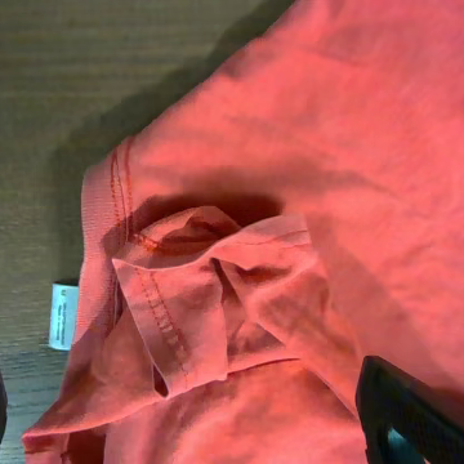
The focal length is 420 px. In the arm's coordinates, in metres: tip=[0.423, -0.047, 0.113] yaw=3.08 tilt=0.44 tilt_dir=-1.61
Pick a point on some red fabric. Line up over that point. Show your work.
Red fabric: at (339, 217)
Where the gripper would land: (185, 305)
Offset right in the picture: about 0.078 m
Offset up in the picture: about 0.040 m
Picture right, in the arm's axes = (cos(yaw), sin(yaw)) = (cos(3.08), sin(3.08)) = (-0.998, 0.062)
Picture up, in the arm's axes = (-sin(yaw), cos(yaw)) = (-0.062, -0.998)
Move = offset right * picture right + offset up * picture up = 0.078 * (-0.998, 0.062) + 0.040 * (-0.062, -0.998) = (-0.080, -0.035) m
New position = tip + move = (0.423, -0.047) + (-0.080, -0.035) = (0.343, -0.082) m
Distance to move = sqrt((-0.080)^2 + (-0.035)^2) = 0.087 m
Lined up before moving (within 0.02 m)? 0.087 >= 0.02, so no
